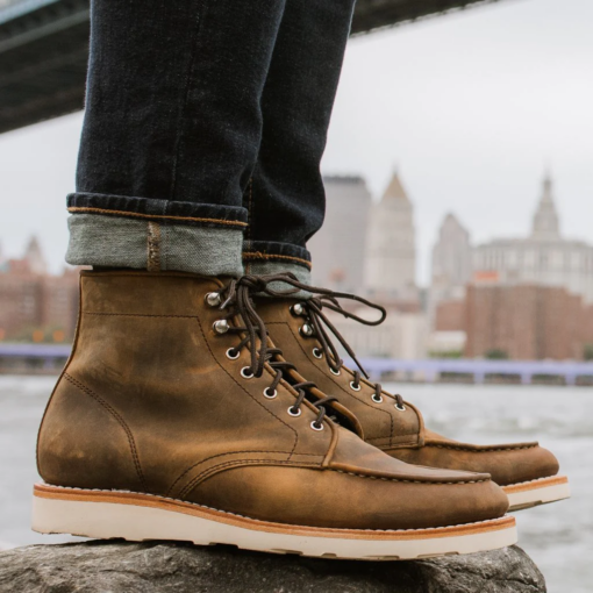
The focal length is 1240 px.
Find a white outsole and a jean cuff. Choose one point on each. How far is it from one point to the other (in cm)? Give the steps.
White outsole: at (249, 531), depth ≈ 78.4 cm
Jean cuff: at (158, 211), depth ≈ 79.7 cm
Gap in the image plane ≈ 21.3 cm
Depth gap = 79.7 − 78.4 = 1.3 cm
Straight-line distance = √(gap in the image plane² + depth gap²) = √(21.3² + 1.3²) = 21.3 cm
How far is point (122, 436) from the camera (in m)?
0.821
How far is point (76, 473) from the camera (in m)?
0.822
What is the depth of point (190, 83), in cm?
79.5
